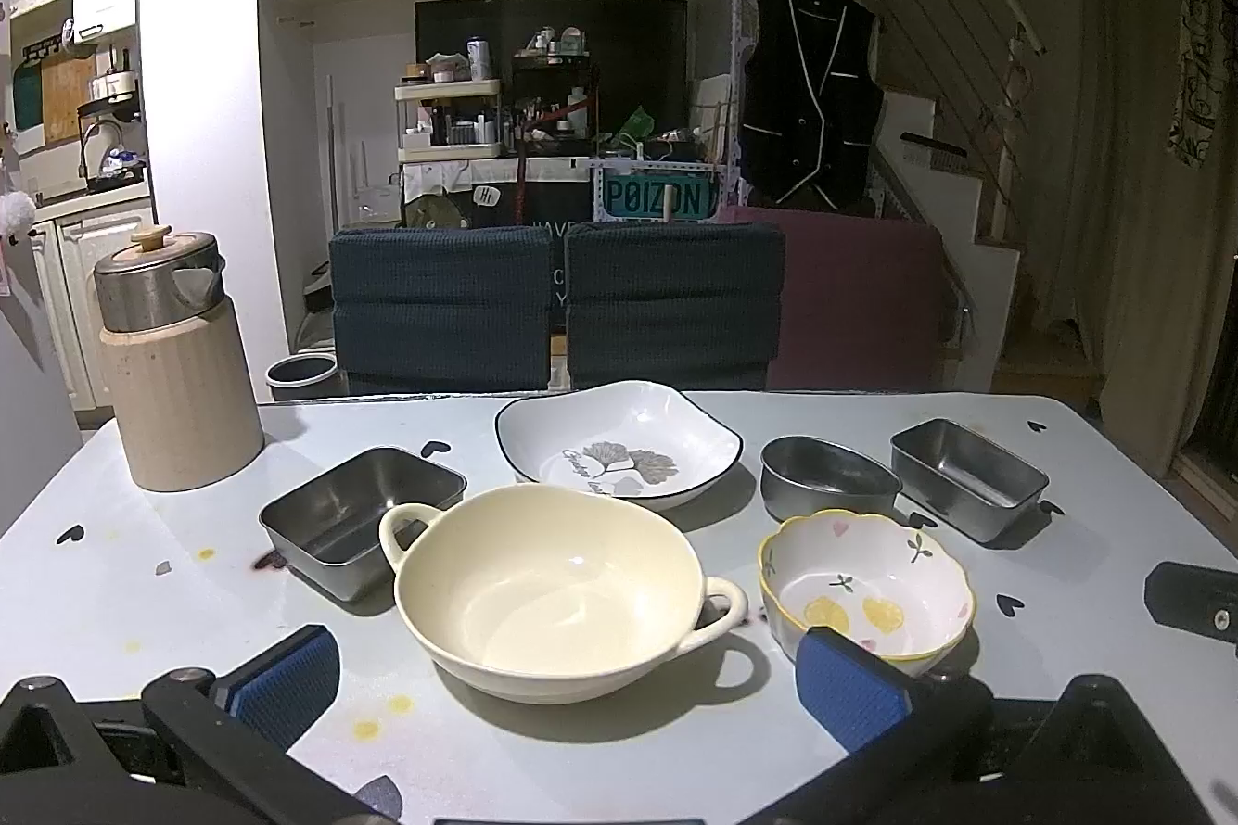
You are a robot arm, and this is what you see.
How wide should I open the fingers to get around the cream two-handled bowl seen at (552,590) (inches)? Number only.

6.6

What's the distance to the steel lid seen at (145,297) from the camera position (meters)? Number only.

0.482

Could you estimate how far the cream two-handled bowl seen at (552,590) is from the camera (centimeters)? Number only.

43.9

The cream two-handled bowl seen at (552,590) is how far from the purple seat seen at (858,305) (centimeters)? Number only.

174.4

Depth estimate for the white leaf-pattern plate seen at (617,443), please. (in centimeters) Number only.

60.0

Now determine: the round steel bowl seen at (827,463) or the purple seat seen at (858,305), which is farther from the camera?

purple seat

